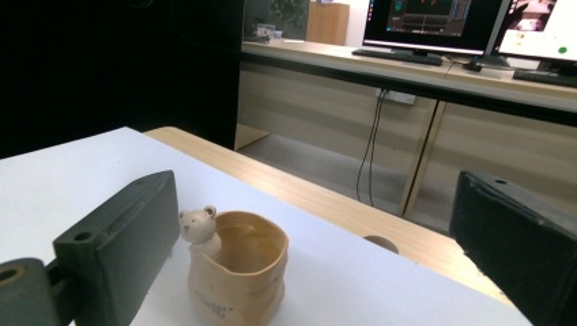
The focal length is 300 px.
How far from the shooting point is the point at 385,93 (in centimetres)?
136.4

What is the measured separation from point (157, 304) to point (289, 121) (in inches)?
58.48

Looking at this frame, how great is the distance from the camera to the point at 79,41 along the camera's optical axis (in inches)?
41.45

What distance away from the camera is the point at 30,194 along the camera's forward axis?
0.388 m

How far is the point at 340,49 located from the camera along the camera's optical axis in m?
1.669

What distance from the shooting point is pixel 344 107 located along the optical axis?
1495 millimetres

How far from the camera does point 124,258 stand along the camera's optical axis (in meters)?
0.064

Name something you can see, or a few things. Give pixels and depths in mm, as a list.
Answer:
- cup (238, 276): 207 mm

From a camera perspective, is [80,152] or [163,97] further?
[163,97]

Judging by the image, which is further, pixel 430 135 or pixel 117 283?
pixel 430 135

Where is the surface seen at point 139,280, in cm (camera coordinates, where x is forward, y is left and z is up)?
(6.9, 3.5, -2.8)

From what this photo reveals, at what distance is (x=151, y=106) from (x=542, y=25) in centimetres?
175.6

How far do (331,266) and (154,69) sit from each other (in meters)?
1.303

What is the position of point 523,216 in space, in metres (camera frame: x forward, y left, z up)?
(0.066, -0.053, -0.012)

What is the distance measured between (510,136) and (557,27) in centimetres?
51.0

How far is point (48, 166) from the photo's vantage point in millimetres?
452

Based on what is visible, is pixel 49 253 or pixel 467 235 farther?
pixel 49 253

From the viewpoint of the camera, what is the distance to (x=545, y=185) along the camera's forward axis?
3.903 feet
